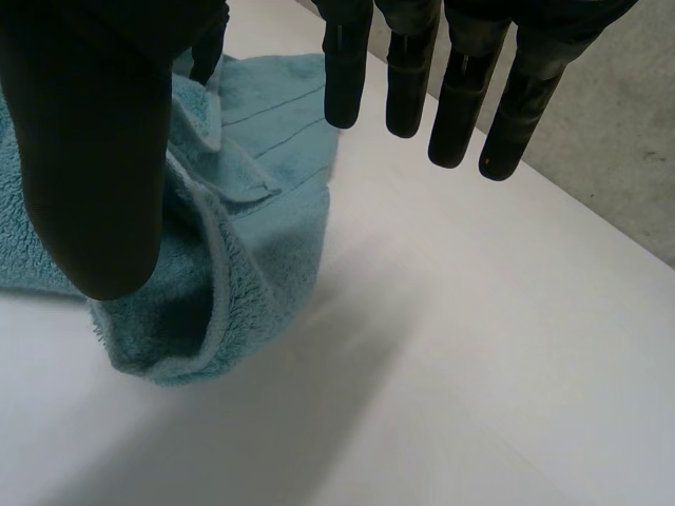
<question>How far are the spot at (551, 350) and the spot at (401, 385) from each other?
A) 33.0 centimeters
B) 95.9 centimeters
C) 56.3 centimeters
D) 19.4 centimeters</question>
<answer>D)</answer>
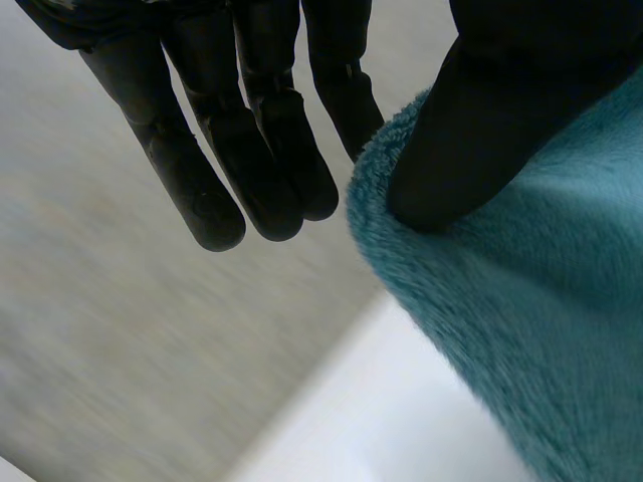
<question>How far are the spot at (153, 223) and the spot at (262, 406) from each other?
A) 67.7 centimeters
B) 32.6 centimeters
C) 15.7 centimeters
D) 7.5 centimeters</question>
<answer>B)</answer>
